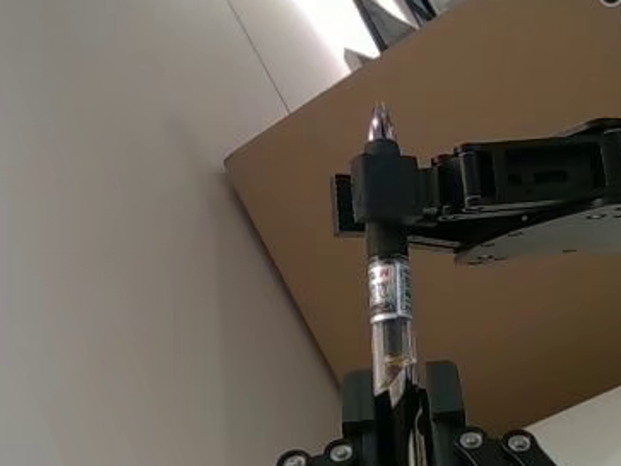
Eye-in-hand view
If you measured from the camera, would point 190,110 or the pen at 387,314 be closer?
the pen at 387,314
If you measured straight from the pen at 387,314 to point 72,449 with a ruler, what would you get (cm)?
53.9 centimeters
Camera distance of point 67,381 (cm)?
65.7 centimeters
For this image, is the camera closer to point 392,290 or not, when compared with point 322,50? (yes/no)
yes
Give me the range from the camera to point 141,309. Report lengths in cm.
78.2 centimeters
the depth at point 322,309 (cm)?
100.0 centimeters
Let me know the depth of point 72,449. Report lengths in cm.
62.8 centimeters
